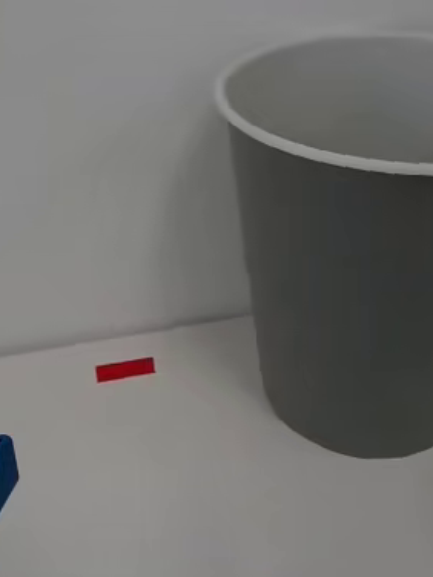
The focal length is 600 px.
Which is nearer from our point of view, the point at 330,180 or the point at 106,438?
the point at 330,180

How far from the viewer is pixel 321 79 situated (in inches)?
16.22

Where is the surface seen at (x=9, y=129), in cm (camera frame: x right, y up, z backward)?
(-13.7, 10.5, -40.3)

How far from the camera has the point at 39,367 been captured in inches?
19.50

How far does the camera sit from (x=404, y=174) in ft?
0.822

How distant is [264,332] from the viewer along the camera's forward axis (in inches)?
15.62

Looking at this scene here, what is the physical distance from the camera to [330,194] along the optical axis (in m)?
0.273

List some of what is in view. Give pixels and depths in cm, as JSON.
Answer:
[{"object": "gray bin", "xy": [393, 273], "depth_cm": 29.6}]

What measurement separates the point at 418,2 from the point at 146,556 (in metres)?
0.401

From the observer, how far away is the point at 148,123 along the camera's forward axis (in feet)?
1.373

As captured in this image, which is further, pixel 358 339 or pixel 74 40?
pixel 74 40

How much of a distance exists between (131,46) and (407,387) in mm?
275

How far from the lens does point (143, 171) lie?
43.8 cm

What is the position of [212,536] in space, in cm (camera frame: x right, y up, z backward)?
(-0.2, -15.0, -36.9)

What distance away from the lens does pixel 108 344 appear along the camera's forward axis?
51.3 cm

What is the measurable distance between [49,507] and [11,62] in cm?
28.2

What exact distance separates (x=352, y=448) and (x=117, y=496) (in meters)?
0.158

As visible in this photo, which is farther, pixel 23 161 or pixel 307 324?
pixel 23 161
